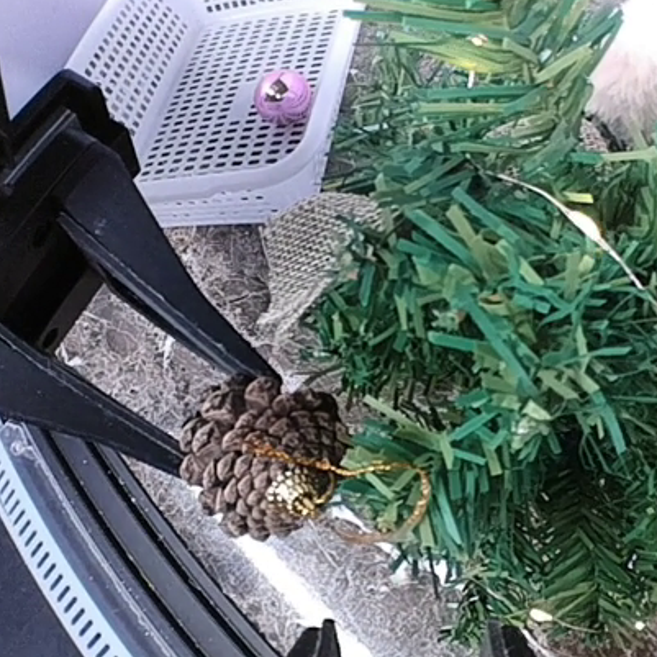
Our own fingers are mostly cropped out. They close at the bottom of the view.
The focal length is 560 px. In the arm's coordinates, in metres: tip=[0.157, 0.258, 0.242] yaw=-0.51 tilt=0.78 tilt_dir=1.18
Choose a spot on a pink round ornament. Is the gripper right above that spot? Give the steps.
Pink round ornament: pixel (282, 94)
Where the gripper would land: (456, 584)
Error right in the image ~ -0.124 m
Error up in the image ~ 0.352 m
Image right, in the arm's axes = (cos(yaw), sin(yaw)) = (cos(-0.51), sin(-0.51)) = (0.873, -0.488)
Image up, in the arm's axes = (-sin(yaw), cos(yaw)) = (0.488, 0.873)
Move = error right * image right + error up * image up = -0.124 * (0.873, -0.488) + 0.352 * (0.488, 0.873) = (0.064, 0.368) m
Target = tip + move = (0.157, 0.258) + (0.064, 0.368) = (0.221, 0.626) m
Length of the move = sqrt(0.064**2 + 0.368**2) = 0.374 m
Lined up (within 0.02 m)? 0.374 >= 0.02, so no
